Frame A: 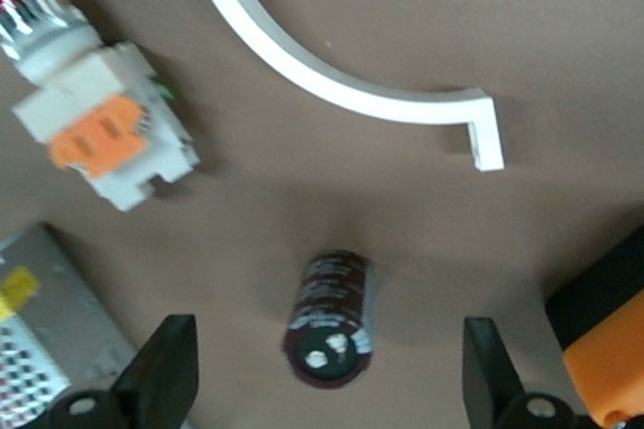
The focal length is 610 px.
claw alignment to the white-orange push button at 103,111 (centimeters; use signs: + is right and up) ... -7, 7
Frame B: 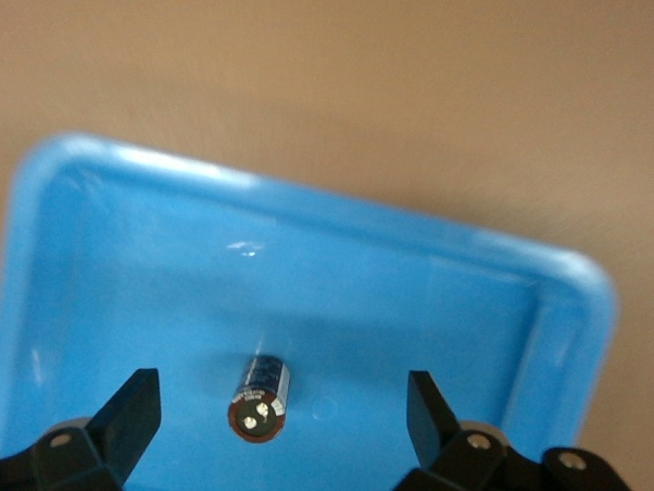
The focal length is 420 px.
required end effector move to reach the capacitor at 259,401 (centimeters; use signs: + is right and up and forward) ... -1, -2, 4
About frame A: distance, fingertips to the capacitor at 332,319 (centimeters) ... 3
